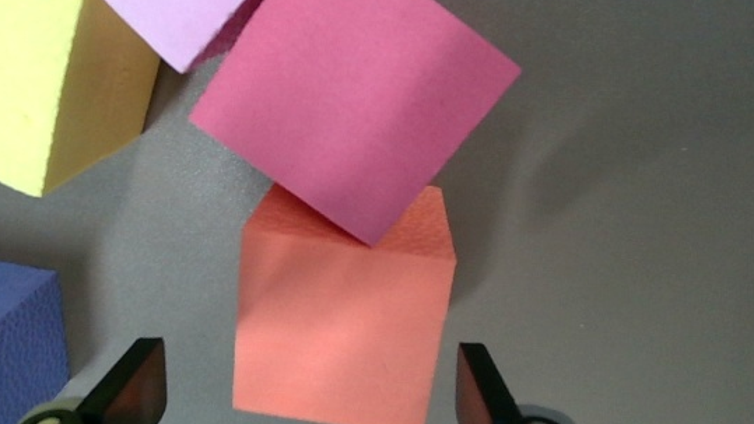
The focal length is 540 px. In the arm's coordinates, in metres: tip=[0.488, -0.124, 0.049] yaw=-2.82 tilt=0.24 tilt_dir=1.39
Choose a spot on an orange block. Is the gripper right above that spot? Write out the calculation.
Orange block: at (342, 332)
Going straight down, the gripper lands at: (311, 374)
Gap right in the image ≈ 0.010 m
Gap up in the image ≈ 0.018 m
Image right, in the arm's axes = (cos(yaw), sin(yaw)) = (cos(-2.82), sin(-2.82)) = (-0.949, -0.316)
Image up, in the arm's axes = (-sin(yaw), cos(yaw)) = (0.316, -0.949)
Move = gap right × image right + gap up × image up = 0.010 × (-0.949, -0.316) + 0.018 × (0.316, -0.949) = (-0.004, -0.020) m
New position = tip + move = (0.488, -0.124) + (-0.004, -0.020) = (0.484, -0.144) m
Distance to move = √((-0.004)² + (-0.020)²) = 0.02040 m
Lined up (within 0.02 m)? 0.02040 ≥ 0.02, so no
